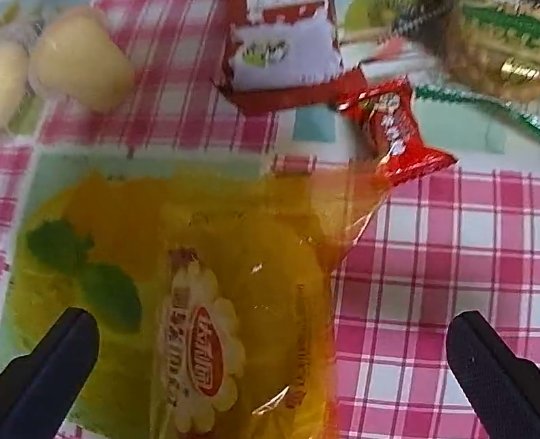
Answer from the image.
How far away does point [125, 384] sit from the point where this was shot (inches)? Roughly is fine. Roughly 6 inches from the viewpoint.
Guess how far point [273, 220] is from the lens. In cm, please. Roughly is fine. Estimated at 11 centimetres.
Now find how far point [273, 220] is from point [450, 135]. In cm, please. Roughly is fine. Somewhere around 8 centimetres.
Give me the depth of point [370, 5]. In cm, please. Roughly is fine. 16 centimetres.
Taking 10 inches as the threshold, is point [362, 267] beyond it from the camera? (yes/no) No.
